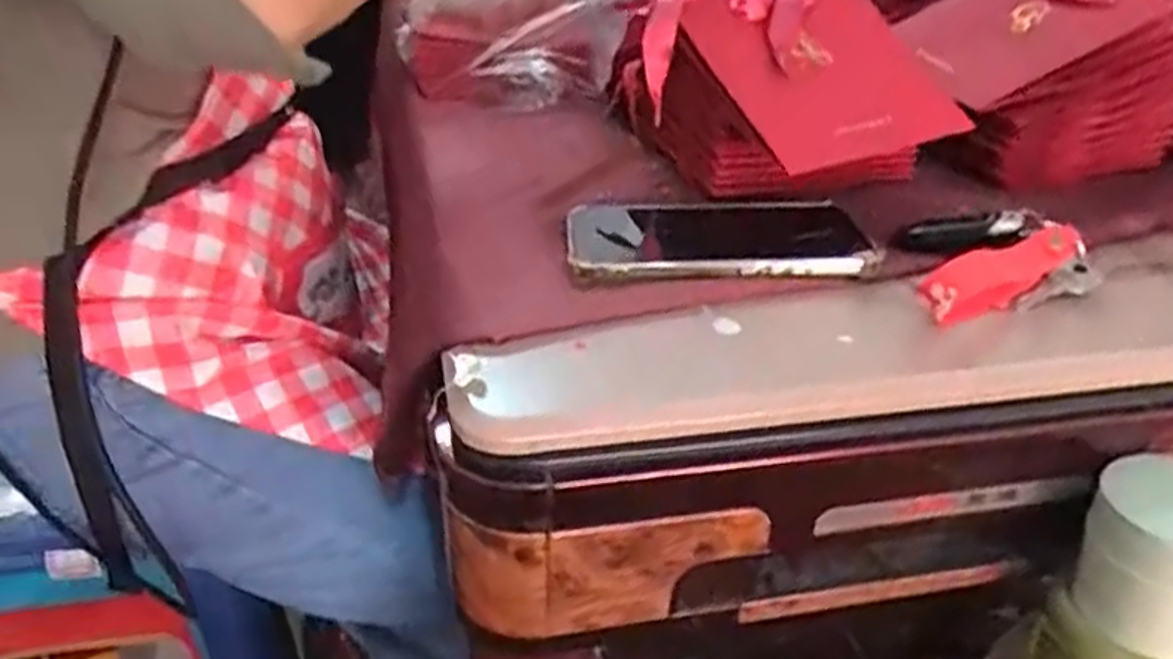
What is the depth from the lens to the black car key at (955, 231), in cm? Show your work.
Edge pixels: (894, 240), (1029, 224)
True size across the line of sight ~ 7.5 cm
Size in the image = sqrt((1029 - 894)**2 + (240 - 224)**2) = 136 px
Focal length ~ 890 px
Depth = focal length * true size / size in the image = 890 * 7.5 / 136 = 49.1 cm
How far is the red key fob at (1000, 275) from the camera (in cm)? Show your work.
Edge pixels: (924, 300), (1084, 245)
True size across the line of sight ~ 8.5 cm
Size in the image = sqrt((1084 - 924)**2 + (300 - 245)**2) = 169 px
Depth = focal length * true size / size in the image = 890 * 8.5 / 169 = 44.8 cm
